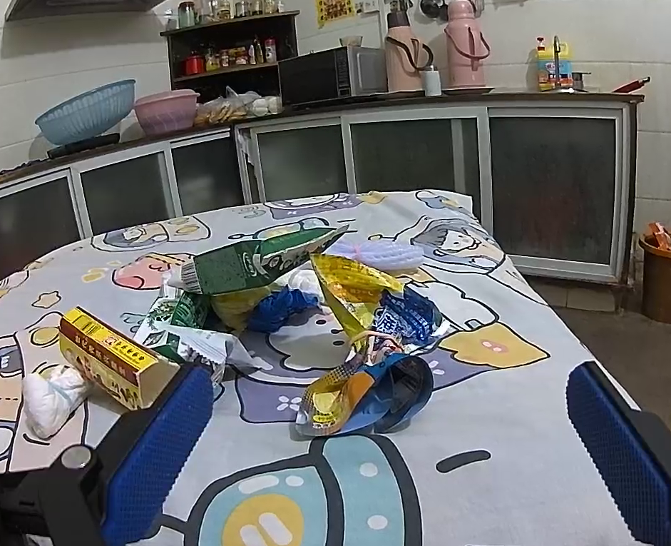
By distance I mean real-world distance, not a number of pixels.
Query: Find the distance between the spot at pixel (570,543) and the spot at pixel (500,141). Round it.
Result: around 1.4 metres
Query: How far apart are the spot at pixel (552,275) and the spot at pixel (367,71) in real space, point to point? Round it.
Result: around 1.2 metres
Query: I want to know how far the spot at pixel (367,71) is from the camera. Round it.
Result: around 1.9 metres
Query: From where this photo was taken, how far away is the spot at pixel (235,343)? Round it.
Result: around 0.3 metres
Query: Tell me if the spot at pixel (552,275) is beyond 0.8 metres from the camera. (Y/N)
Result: Y
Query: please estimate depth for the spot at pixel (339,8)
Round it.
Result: around 2.1 metres
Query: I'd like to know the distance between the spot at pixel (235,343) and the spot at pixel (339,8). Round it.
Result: around 2.3 metres
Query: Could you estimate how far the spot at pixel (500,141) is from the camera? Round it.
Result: around 1.3 metres
